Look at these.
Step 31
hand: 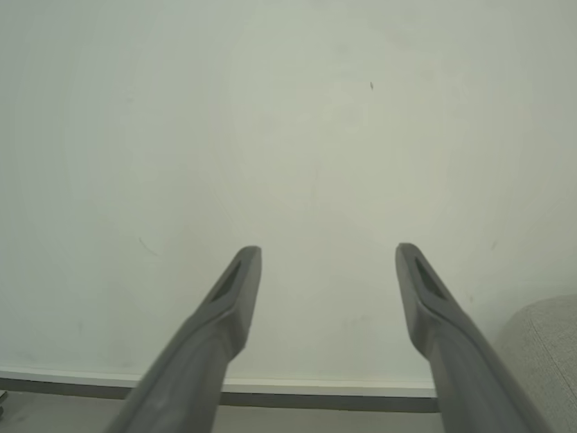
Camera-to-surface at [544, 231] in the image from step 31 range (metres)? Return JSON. {"estimate_m": 0.434}
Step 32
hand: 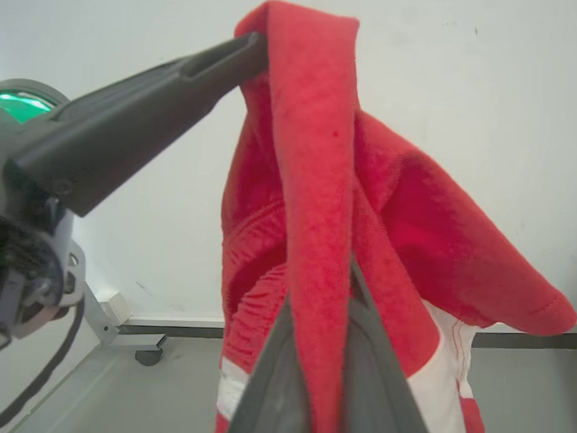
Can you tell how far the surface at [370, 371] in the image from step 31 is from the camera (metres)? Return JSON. {"estimate_m": 0.580}
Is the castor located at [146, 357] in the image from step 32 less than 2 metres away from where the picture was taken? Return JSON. {"estimate": true}
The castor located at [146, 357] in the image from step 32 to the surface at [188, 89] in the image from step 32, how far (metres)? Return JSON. {"estimate_m": 0.925}
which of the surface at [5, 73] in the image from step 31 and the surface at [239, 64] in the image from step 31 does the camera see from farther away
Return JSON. {"estimate": "surface at [5, 73] in the image from step 31"}
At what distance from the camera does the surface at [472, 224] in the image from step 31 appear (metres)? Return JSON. {"estimate_m": 0.460}
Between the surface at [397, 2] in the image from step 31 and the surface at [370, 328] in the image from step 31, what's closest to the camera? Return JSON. {"estimate": "surface at [397, 2] in the image from step 31"}
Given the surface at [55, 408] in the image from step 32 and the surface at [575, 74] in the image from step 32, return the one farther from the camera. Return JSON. {"estimate": "surface at [55, 408] in the image from step 32"}
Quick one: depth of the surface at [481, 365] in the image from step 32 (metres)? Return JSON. {"estimate_m": 0.579}
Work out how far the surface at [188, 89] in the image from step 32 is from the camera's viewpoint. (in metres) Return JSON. {"estimate_m": 0.127}
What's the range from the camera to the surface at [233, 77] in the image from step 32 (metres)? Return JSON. {"estimate_m": 0.126}
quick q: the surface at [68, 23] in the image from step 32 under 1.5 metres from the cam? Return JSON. {"estimate": true}
